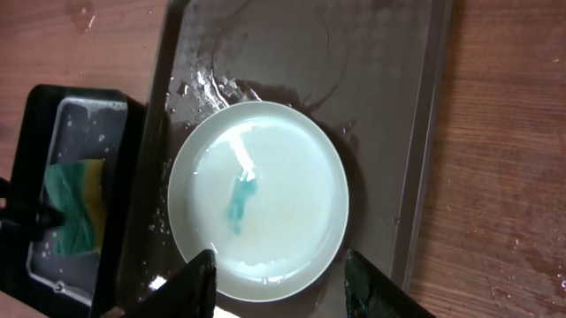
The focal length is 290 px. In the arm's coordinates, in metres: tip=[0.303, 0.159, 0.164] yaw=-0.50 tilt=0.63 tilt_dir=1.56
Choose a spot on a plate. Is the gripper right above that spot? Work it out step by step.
Plate: pixel (264, 208)
Going straight down, the gripper lands at: (341, 221)
Error right in the picture ≈ -0.076 m
Error up in the picture ≈ 0.009 m
Picture right, in the arm's axes = (cos(yaw), sin(yaw)) = (cos(-0.50), sin(-0.50)) = (0.878, -0.479)
Picture up, in the arm's axes = (-sin(yaw), cos(yaw)) = (0.479, 0.878)
Move = error right × picture right + error up × picture up = -0.076 × (0.878, -0.479) + 0.009 × (0.479, 0.878) = (-0.062, 0.044) m
New position = tip + move = (0.303, 0.159) + (-0.062, 0.044) = (0.241, 0.203) m
Length of the move = √((-0.062)² + 0.044²) = 0.076 m
Lined up (within 0.02 m)? 0.076 ≥ 0.02, so no
